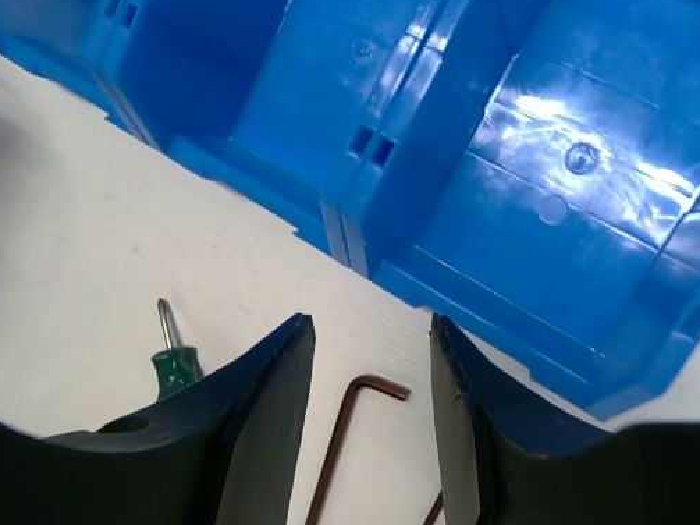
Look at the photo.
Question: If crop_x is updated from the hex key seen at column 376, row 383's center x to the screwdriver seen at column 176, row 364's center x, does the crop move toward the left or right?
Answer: Left.

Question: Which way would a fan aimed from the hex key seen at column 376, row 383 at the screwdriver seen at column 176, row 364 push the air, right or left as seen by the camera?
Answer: Left.

